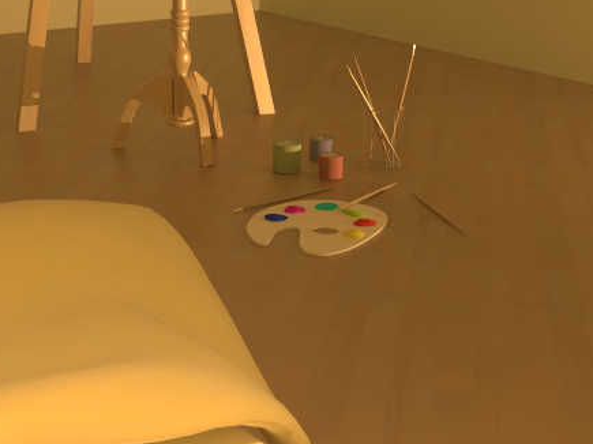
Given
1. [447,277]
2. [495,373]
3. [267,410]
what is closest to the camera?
[267,410]

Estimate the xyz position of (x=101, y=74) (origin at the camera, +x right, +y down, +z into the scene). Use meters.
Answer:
(-0.70, -0.53, 4.27)

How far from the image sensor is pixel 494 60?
4602 mm

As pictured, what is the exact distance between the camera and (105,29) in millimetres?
5191

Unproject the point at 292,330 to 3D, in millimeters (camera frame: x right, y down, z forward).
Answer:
(-8, 191, 2170)

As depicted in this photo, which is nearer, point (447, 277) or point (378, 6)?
point (447, 277)

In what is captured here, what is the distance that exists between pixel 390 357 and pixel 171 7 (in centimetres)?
370

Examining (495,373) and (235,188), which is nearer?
(495,373)

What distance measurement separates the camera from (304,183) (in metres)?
3.03

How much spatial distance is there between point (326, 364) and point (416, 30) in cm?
309

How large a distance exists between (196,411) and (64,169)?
224 centimetres

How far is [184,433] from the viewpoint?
942 mm

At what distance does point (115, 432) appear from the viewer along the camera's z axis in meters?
0.92

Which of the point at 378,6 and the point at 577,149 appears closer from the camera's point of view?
the point at 577,149

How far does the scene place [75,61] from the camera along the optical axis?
448cm

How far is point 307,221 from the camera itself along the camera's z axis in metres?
2.73

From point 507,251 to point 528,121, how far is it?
1.20 m

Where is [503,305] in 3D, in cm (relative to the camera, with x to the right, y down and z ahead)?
(39, 15, 230)

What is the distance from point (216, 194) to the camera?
293 centimetres

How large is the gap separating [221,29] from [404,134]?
1.92 meters

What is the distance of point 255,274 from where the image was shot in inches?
95.4

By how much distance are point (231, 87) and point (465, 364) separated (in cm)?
220

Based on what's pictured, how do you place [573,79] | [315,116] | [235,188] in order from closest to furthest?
1. [235,188]
2. [315,116]
3. [573,79]
